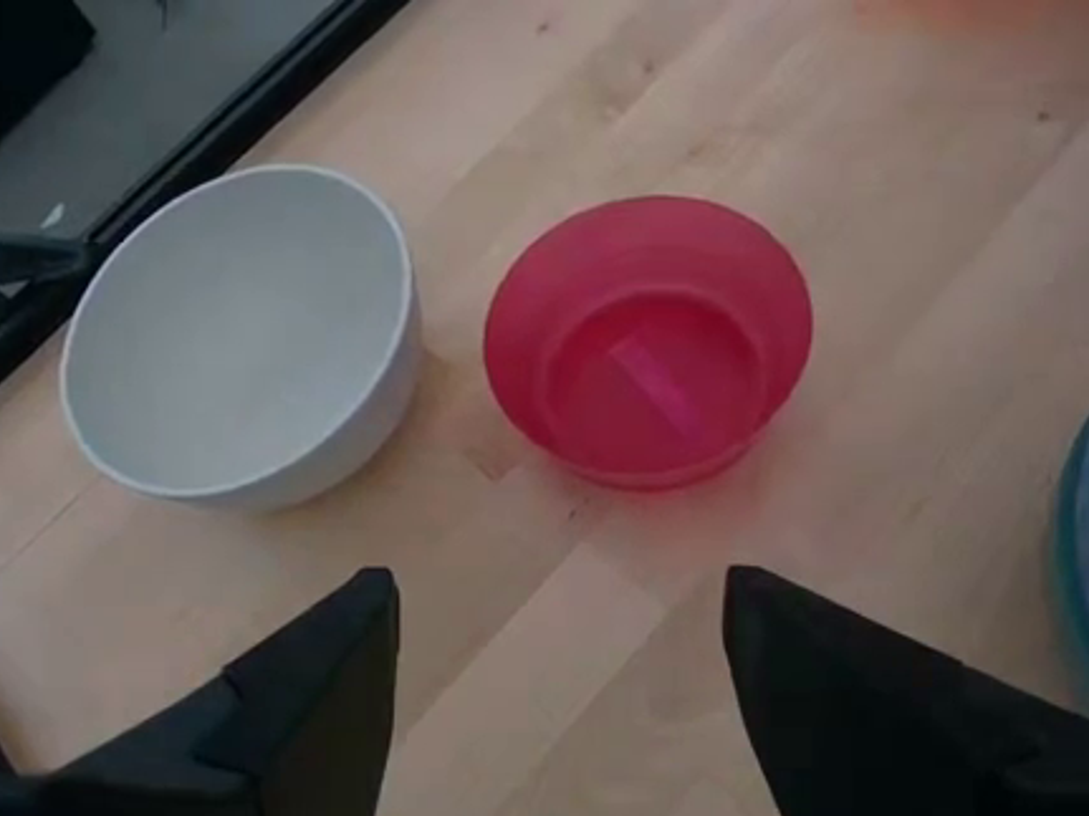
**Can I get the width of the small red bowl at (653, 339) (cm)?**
I'd put it at 11.5 centimeters.

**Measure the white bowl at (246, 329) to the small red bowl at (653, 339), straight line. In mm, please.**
approx 189 millimeters

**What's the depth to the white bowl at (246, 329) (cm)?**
Looks like 38.5 centimeters.

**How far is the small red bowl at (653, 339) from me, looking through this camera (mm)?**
Its depth is about 343 millimeters.

